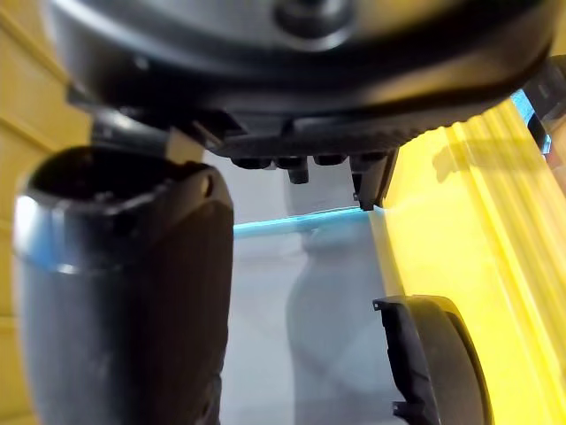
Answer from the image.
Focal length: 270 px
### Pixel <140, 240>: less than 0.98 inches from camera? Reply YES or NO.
NO.

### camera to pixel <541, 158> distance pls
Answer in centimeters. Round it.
About 15 centimeters.

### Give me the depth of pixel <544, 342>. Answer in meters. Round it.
About 0.14 meters.

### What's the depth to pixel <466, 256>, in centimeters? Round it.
About 20 centimeters.

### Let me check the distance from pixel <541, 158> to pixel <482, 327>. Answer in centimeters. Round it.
About 12 centimeters.

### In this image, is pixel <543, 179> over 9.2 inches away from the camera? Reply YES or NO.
NO.

